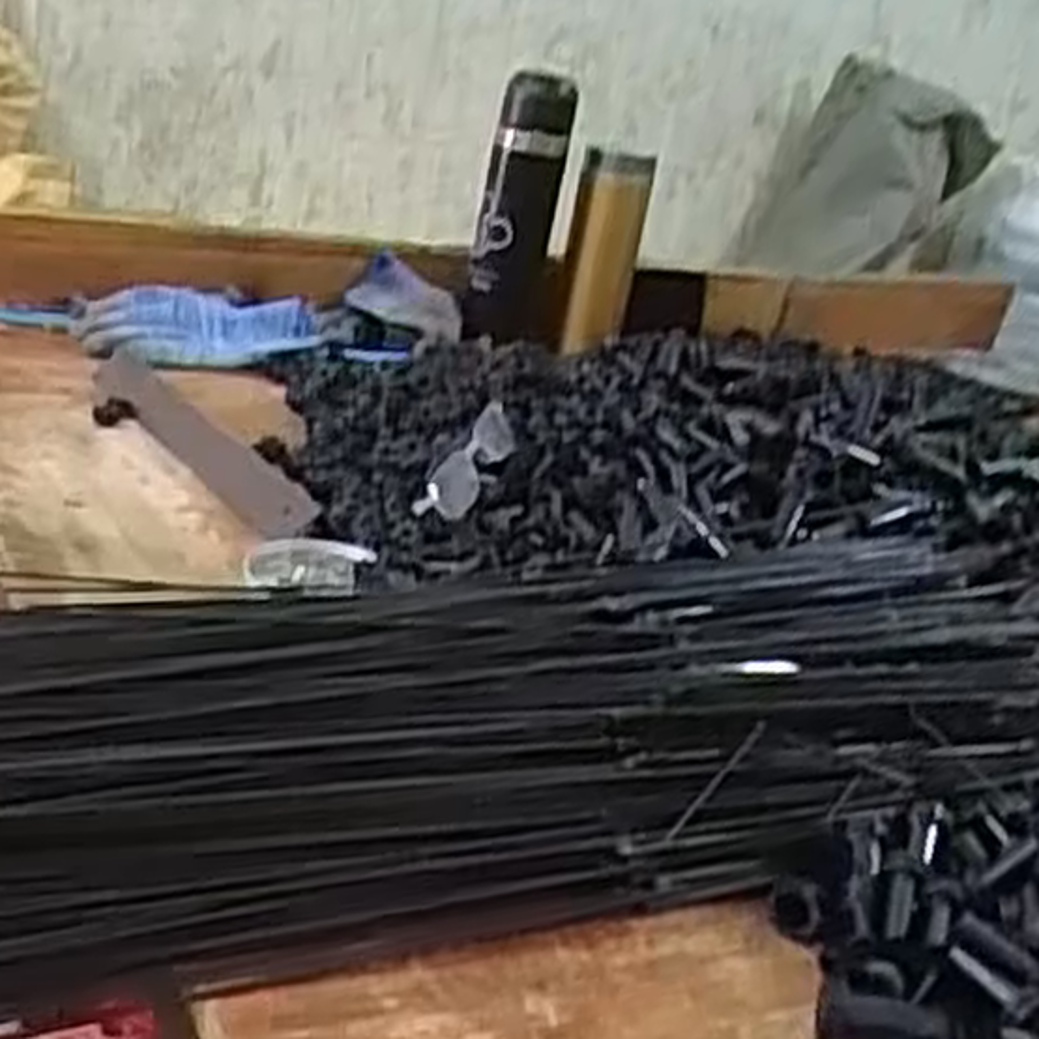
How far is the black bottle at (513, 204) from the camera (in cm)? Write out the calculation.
Edges: (546, 71), (491, 339)
Physical span: about 23.7 cm
Span in the image = sqrt((546 - 491)^2 + (339 - 71)^2) = 274 px
Focal length: about 1500 px
Distance from the camera = focal length * physical span / span in the image = 1500 * 23.7 / 274 = 129.7 cm
